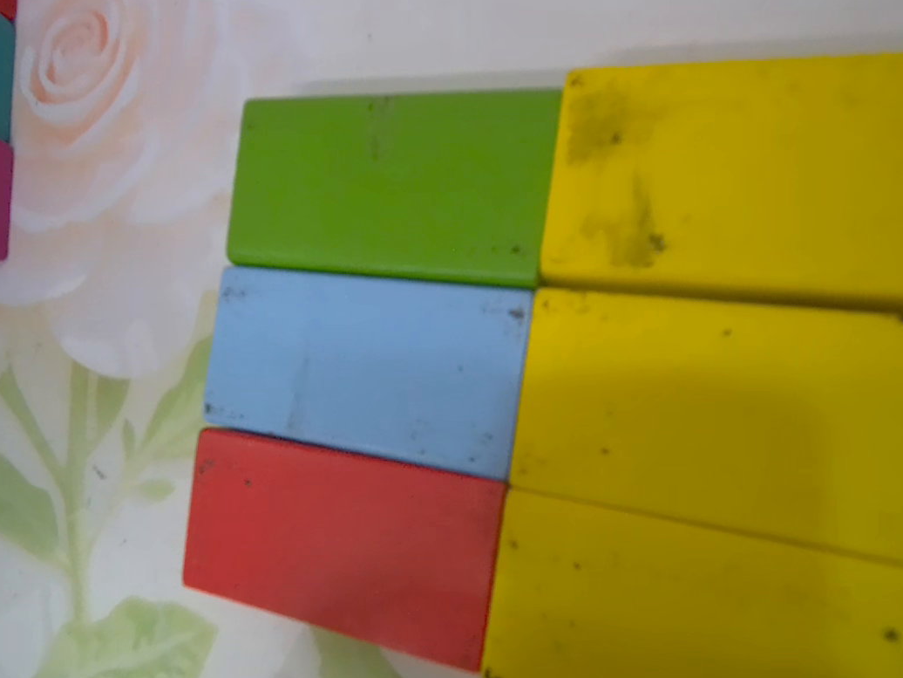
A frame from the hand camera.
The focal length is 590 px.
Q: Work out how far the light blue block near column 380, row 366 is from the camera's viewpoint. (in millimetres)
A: 103 millimetres.
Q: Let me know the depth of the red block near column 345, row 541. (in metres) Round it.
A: 0.10 metres.
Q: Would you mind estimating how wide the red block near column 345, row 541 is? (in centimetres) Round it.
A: 3 centimetres.
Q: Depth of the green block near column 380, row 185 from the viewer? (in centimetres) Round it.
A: 10 centimetres.
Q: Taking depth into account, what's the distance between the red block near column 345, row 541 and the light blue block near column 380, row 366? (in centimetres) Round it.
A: 3 centimetres.
